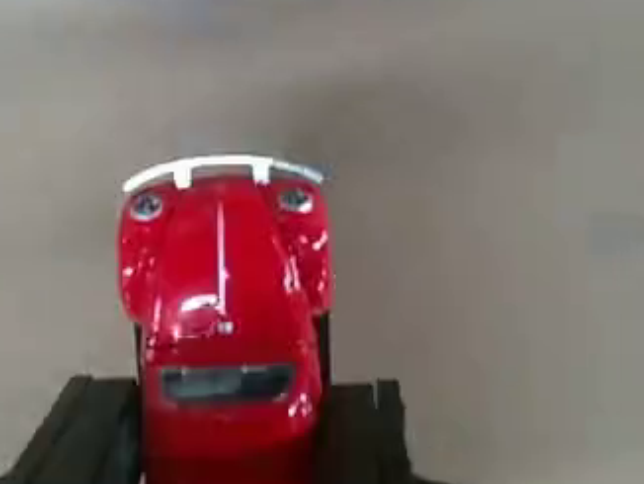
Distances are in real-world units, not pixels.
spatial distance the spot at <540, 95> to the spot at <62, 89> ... 8.1 inches
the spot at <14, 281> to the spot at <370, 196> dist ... 6.7 inches
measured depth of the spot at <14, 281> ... 13.8 inches
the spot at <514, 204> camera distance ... 14.0 inches
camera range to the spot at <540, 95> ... 13.2 inches
